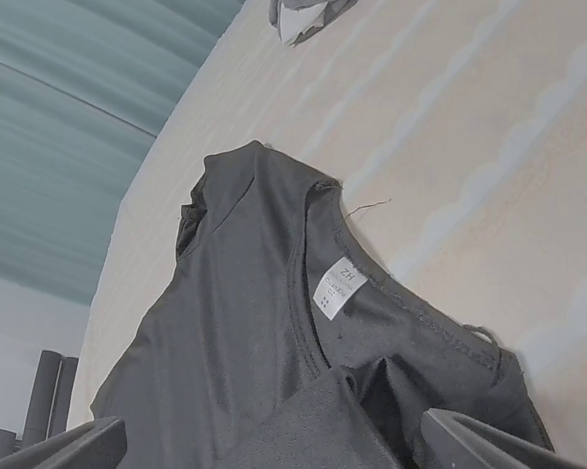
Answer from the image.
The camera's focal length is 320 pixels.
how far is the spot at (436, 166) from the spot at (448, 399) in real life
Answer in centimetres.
approx 12.1 cm
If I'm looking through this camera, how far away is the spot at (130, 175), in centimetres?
The depth is 178.1 cm.
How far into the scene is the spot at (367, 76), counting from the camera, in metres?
The spot at (367, 76) sits about 0.263 m away.
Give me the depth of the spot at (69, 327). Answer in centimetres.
I'd estimate 211.5 cm.
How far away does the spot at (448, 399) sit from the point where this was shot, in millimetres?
Approximately 116 mm.
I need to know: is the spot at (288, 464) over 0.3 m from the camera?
No
